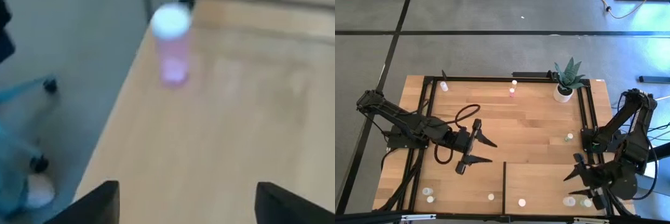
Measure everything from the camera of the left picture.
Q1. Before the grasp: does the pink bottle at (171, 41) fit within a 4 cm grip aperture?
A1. Yep

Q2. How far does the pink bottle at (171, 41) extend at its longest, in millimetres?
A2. 65 mm, roughly.

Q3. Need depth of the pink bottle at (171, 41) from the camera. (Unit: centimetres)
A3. About 24.8 cm.

